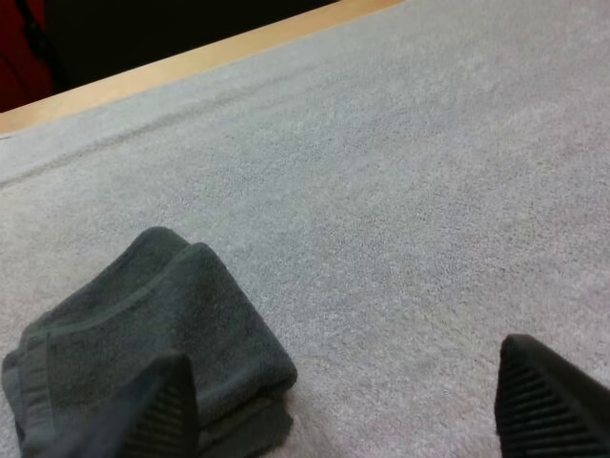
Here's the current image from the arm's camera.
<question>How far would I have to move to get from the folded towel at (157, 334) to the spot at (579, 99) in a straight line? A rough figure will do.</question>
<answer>35 centimeters</answer>
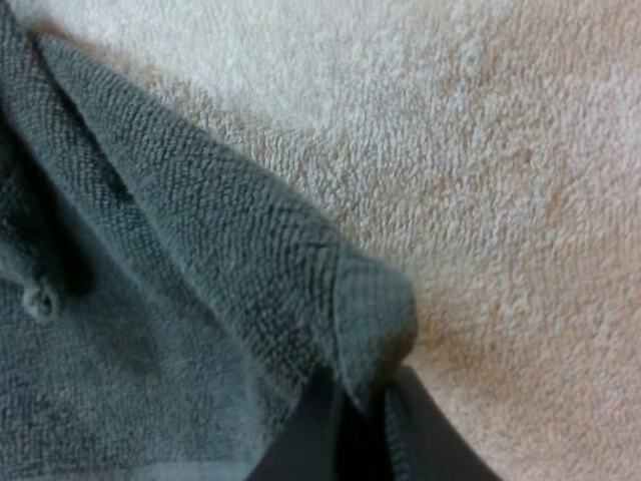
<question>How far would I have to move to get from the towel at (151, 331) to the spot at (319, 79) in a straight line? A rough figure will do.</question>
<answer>10 centimeters</answer>
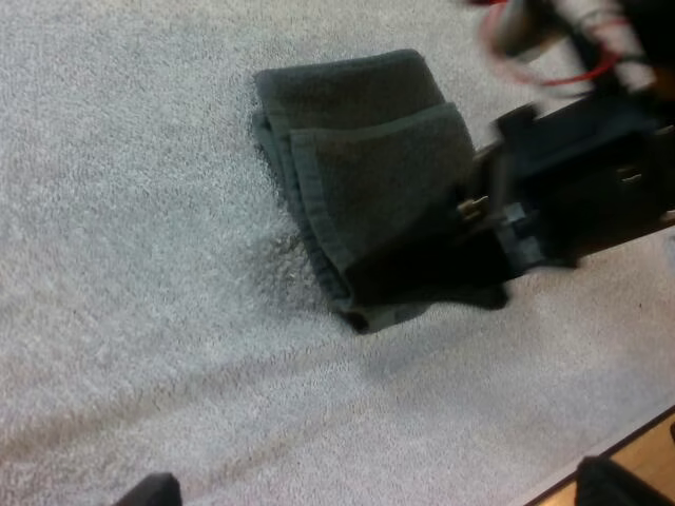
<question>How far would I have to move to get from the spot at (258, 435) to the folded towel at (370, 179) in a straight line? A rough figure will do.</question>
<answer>16 centimeters</answer>
